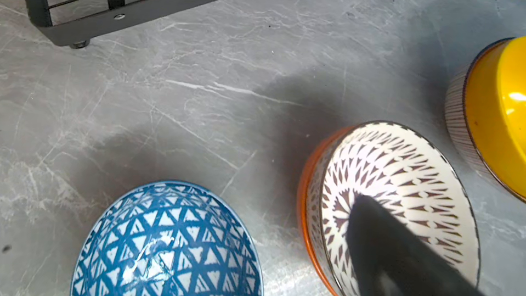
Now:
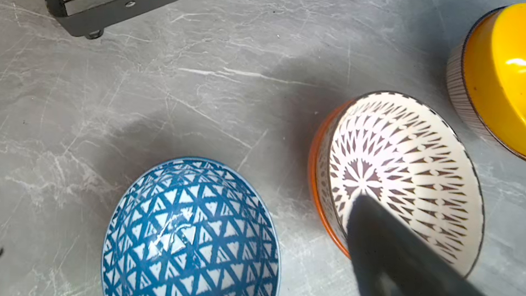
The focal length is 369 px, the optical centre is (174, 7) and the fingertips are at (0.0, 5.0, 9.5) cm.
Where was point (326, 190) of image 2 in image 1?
[316, 222]
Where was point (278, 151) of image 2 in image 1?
[266, 174]
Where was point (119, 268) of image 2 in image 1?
out of view
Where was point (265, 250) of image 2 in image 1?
[248, 285]
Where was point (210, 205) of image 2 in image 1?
[191, 230]
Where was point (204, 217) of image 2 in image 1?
[185, 242]
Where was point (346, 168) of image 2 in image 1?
[337, 199]
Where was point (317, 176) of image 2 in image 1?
[307, 205]
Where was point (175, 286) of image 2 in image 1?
out of view
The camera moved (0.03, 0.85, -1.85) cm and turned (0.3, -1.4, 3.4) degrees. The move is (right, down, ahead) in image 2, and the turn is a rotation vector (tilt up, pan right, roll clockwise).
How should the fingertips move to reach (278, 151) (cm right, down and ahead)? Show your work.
Same point in image 1: (266, 174)
Lens distortion: small
Corrected for the turn = (266, 174) rotated by (-0.3, 1.4, -3.4) degrees = (286, 171)
Parallax in y = 171 - 151 = 20 px
Pixels from centre = 171 - 7 = 164 px
Depth = (focal length * move down - pixels from centre * move ahead) / parallax = (369 * 0.85 - 164 * (-1.85)) / 20 = (313.65 - (-303.4)) / 20 = 617.05 / 20 = 30.9 cm
Right of the camera ≈ 8.8 cm
Down from the camera ≈ 11.3 cm
Offset = (right, down, depth) - fingertips = (8.8, 11.3, 30.9) - (0.0, 5.0, 9.5) = (8.8, 6.3, 21.4) cm
Between the fingers? no
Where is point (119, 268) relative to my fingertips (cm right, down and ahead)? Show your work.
Same point in image 1: out of view, so can't triangulate
Depth by eye ≈ 25.1 cm
Right of the camera ≈ -3.7 cm
Down from the camera ≈ 16.6 cm
Offset = (right, down, depth) - fingertips = (-3.7, 16.6, 25.1) - (0.0, 5.0, 9.5) = (-3.7, 11.6, 15.6) cm
Between the fingers? no
